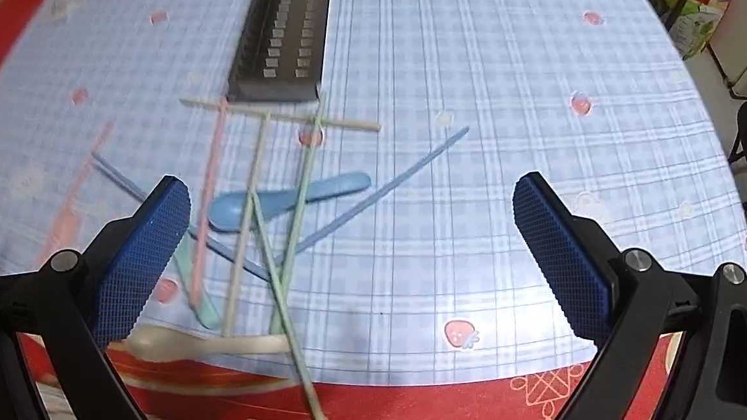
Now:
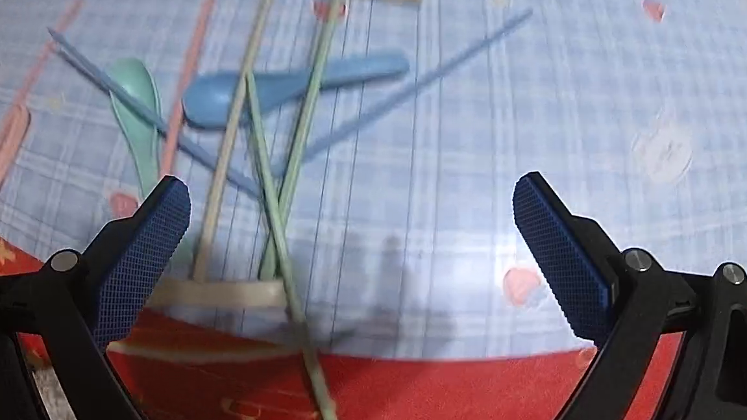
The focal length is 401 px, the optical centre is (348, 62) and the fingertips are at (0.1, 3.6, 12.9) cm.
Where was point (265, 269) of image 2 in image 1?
[274, 327]
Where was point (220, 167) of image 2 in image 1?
[238, 260]
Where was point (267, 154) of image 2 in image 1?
[270, 248]
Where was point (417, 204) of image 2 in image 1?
[379, 279]
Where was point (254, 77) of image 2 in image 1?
[257, 194]
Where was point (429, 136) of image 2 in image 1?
[387, 231]
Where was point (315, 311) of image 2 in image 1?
[309, 354]
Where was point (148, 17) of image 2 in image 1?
[170, 142]
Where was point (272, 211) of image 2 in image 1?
[276, 288]
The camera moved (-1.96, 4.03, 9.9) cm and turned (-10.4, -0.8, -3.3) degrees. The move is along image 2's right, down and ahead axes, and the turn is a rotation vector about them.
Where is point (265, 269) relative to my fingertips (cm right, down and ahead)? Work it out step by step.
In image 1: (274, 327)
Lens distortion: too large to triangulate
Depth ≈ 20.2 cm
Right of the camera ≈ -4.7 cm
Down from the camera ≈ 11.7 cm
From the fingertips = (right, down, depth) - fingertips = (-4.7, 11.7, 20.2) - (0.1, 3.6, 12.9) = (-4.8, 8.1, 7.3) cm
Between the fingers? no
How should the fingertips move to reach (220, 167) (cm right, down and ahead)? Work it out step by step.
In image 1: (238, 260)
Lens distortion: too large to triangulate
Depth ≈ 22.3 cm
Right of the camera ≈ -7.5 cm
Down from the camera ≈ 6.2 cm
From the fingertips = (right, down, depth) - fingertips = (-7.5, 6.2, 22.3) - (0.1, 3.6, 12.9) = (-7.6, 2.6, 9.4) cm
Between the fingers? no
